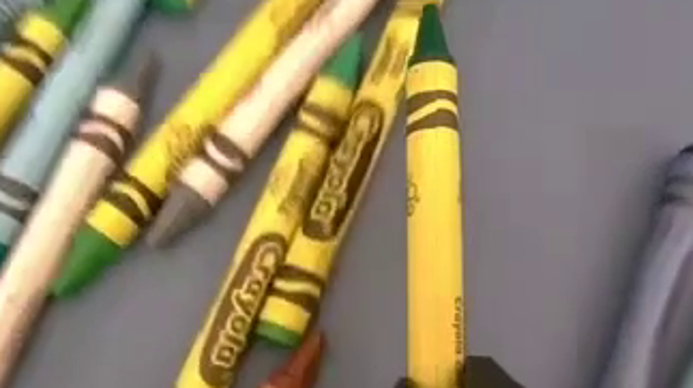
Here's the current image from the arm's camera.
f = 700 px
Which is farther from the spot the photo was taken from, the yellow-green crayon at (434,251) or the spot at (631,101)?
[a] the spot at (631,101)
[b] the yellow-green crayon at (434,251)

a

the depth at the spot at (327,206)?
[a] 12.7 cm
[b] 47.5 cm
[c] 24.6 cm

a

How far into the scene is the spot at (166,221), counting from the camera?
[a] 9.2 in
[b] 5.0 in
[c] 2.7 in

b

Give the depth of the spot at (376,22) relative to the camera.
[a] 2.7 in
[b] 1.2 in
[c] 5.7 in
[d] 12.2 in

c

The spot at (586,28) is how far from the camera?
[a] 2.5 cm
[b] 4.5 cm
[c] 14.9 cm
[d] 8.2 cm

c

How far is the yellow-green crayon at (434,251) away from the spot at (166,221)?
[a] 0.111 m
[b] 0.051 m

b

